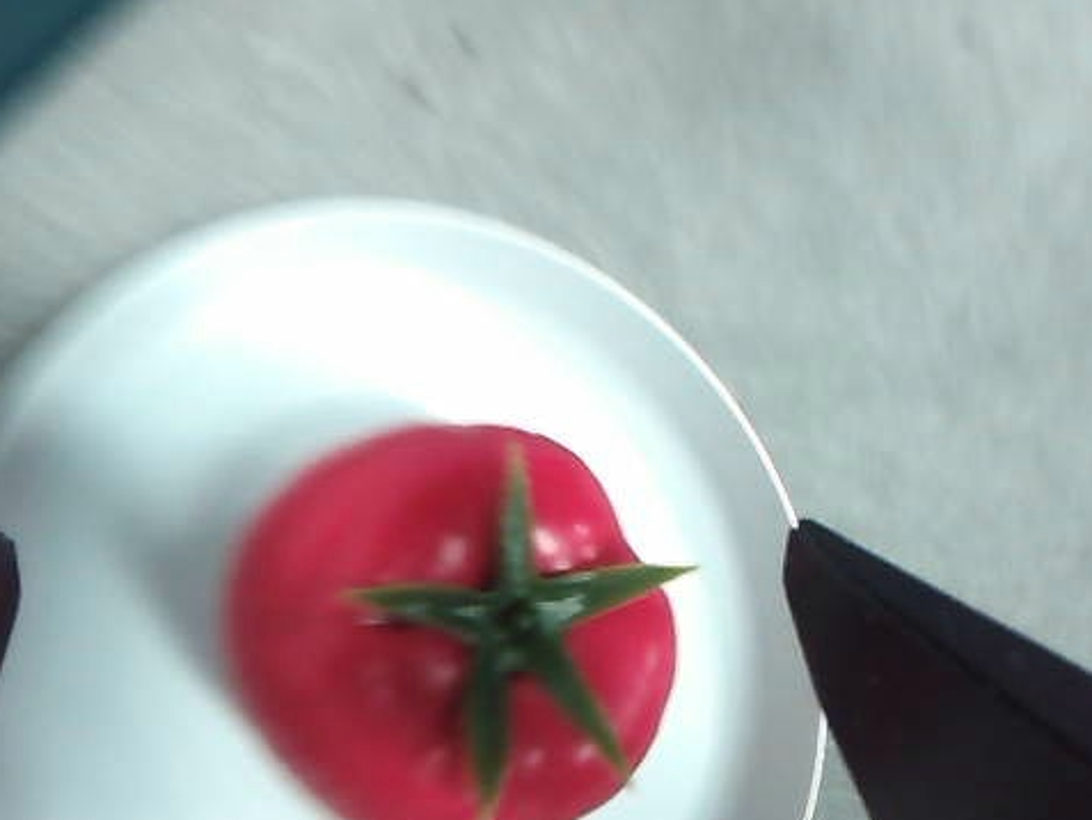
Is a small leftward camera yaw a good way to centre the white plate at (x=294, y=328)?
Yes

To hold on to the white plate at (x=294, y=328) for as long as possible while panning, which way should the camera go, left or right?
Left

